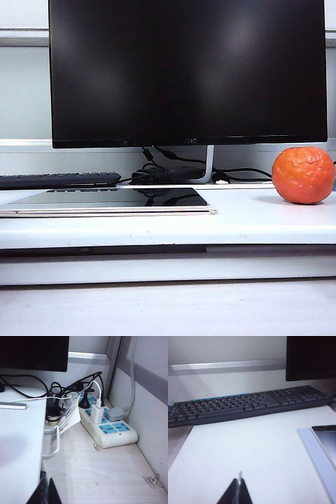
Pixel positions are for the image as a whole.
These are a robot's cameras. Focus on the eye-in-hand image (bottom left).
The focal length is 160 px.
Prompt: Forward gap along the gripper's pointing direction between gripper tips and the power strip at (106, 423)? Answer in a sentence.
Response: The remaining forward travel before the fingers are even with the power strip at (106, 423) is 28.6 cm.

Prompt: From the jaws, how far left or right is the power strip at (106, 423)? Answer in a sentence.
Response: Centering the tool tip on the power strip at (106, 423) calls for a sideways translation of 11.6 cm right.

